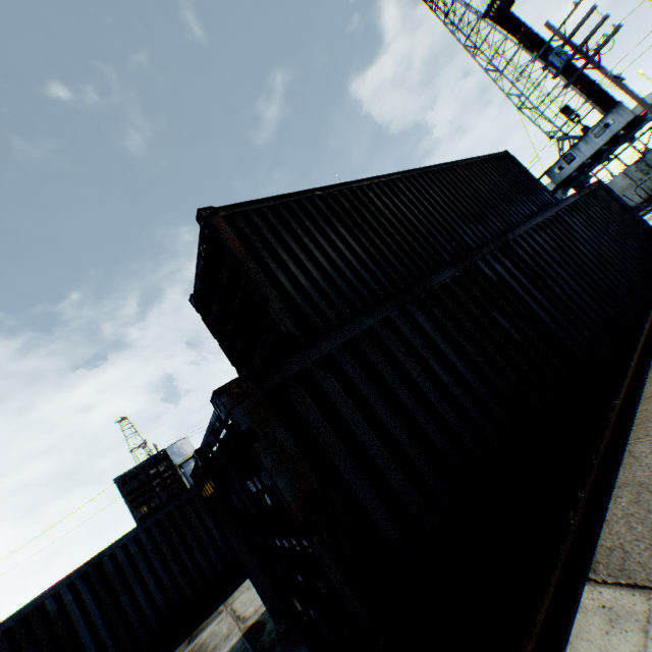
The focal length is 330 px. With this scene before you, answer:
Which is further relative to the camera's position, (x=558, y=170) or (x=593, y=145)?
(x=558, y=170)

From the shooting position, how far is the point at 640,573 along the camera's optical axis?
8.29ft

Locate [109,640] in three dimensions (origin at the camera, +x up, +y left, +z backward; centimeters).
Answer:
(-746, 514, -774)

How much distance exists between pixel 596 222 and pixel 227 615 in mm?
12702

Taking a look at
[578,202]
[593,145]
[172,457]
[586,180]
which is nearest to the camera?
[578,202]

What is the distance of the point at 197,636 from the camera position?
308 inches

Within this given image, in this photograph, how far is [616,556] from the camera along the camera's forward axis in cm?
276

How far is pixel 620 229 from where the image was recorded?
26.6 ft

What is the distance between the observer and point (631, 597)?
95.2 inches

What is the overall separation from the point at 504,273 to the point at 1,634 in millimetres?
12621

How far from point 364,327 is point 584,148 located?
3859 centimetres

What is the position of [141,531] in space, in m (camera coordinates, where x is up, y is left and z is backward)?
(-5.61, 5.06, -8.91)

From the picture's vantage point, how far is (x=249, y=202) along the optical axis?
5594mm

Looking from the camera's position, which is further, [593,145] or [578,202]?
[593,145]

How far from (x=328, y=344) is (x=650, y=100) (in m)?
40.0

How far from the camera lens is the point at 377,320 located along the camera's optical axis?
133 inches

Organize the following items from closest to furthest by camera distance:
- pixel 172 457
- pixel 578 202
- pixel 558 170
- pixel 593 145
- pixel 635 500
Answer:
pixel 635 500, pixel 578 202, pixel 593 145, pixel 558 170, pixel 172 457

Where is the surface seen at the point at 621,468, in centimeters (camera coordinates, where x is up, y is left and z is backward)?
(-156, -326, -359)

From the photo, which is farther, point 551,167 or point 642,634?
point 551,167

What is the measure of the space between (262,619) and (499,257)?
7839mm

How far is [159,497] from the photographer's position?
656 inches

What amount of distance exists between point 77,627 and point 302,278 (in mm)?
9836

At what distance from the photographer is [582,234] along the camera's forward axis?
6871mm
